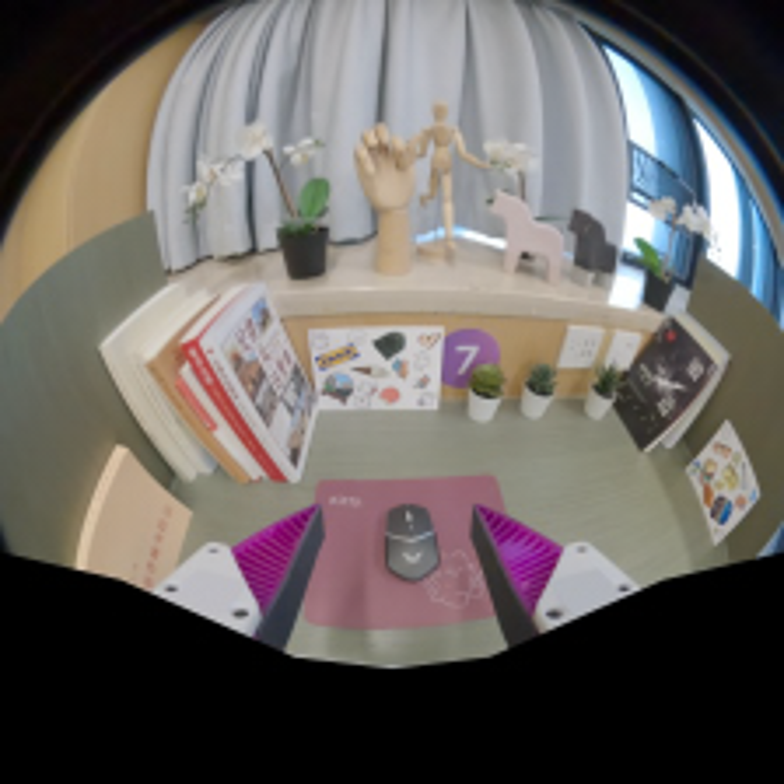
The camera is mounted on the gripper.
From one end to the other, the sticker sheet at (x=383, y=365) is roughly two hundred eleven millimetres.
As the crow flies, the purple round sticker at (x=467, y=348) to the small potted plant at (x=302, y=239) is three hundred twenty-one millimetres.
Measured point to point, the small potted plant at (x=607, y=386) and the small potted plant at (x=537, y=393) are one hundred sixty millimetres apart.
